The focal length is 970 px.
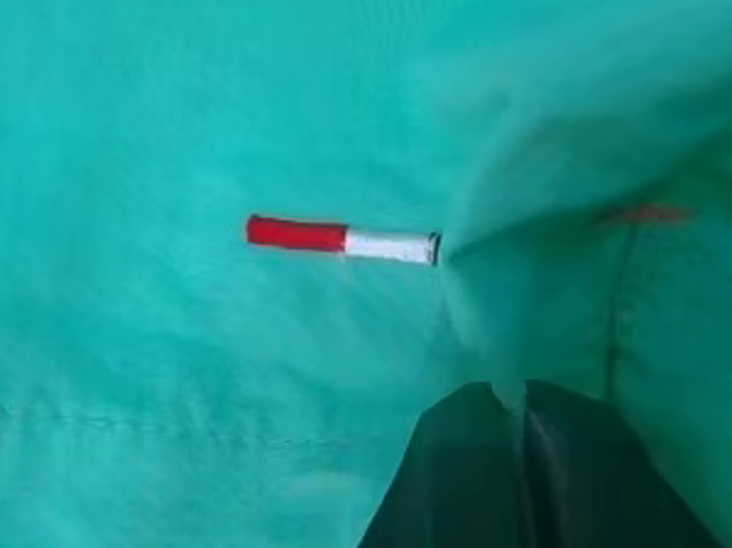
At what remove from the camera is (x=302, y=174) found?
105 mm

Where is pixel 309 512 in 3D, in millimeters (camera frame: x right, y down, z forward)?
(-6, 25, 99)

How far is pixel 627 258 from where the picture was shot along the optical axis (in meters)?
0.100

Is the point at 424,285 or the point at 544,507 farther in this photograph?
the point at 424,285

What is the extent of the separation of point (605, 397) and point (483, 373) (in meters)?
0.014

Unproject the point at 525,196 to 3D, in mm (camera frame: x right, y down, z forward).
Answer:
(16, -7, 93)

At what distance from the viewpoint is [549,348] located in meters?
0.098

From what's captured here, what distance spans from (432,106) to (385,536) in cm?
4.6

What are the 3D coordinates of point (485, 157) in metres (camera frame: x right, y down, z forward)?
(0.012, -0.011, 0.093)

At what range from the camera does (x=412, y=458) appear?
77mm

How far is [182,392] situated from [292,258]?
19 millimetres

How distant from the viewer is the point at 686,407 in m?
0.096

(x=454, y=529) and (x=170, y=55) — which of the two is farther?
(x=170, y=55)

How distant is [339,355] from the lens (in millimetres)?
102

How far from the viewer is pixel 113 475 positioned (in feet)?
0.342

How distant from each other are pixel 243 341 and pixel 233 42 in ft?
0.107

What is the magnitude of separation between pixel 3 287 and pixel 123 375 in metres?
0.018

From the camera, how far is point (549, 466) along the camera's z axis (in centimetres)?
7.4

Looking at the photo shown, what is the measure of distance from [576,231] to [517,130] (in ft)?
0.044

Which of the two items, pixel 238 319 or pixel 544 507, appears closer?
pixel 544 507

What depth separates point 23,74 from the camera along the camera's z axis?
113mm
